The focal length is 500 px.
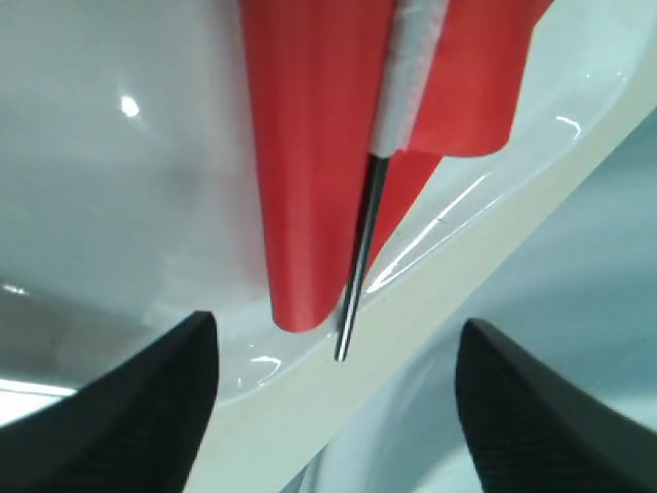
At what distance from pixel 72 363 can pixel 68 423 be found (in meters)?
0.08

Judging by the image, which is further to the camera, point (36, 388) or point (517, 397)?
point (36, 388)

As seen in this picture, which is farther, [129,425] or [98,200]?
[98,200]

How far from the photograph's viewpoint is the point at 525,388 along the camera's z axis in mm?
86

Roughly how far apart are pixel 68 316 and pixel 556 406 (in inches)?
4.22

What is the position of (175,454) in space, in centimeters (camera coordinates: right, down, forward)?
(-2.8, 4.2, 9.3)

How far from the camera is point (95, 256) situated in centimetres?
11.4

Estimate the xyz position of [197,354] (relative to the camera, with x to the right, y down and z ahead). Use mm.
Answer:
(-26, 26, 102)

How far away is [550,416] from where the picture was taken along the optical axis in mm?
77

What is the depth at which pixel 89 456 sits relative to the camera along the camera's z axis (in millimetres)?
60

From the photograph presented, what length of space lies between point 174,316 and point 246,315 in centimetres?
3.1

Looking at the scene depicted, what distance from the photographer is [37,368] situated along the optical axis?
0.424 feet

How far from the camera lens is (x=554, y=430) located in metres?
0.07

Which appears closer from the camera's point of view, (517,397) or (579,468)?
(579,468)

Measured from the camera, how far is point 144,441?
0.254ft

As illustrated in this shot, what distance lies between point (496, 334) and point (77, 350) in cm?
10.5

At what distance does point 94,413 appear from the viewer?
72mm

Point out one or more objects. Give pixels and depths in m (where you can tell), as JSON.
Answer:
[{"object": "white tray", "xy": [104, 205], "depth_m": 0.105}, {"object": "pole", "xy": [359, 258]}, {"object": "red flag", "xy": [309, 154]}]
